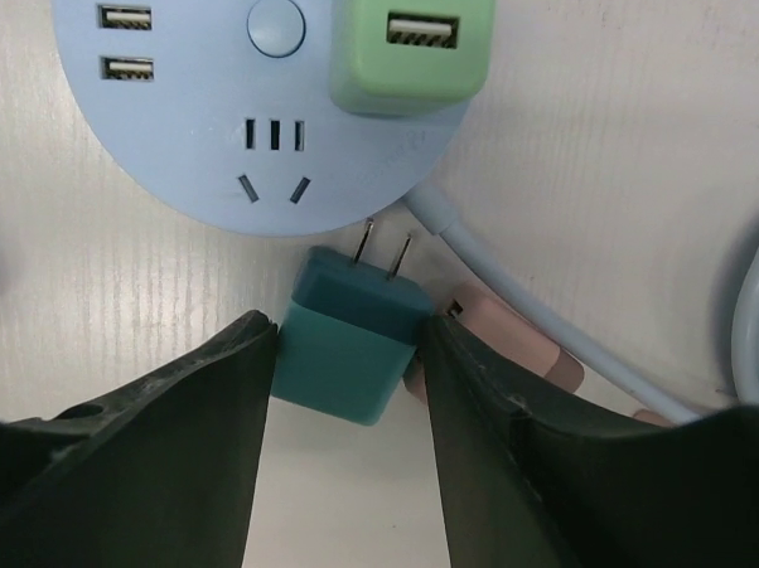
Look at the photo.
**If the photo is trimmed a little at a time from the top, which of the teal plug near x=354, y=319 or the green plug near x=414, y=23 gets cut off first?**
the green plug

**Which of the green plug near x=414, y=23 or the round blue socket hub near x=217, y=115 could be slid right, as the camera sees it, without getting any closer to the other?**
the green plug

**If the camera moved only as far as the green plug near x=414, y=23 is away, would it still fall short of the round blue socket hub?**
yes

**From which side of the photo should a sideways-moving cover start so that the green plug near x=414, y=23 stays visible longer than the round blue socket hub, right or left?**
left

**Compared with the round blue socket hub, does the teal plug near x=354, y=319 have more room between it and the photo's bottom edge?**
no

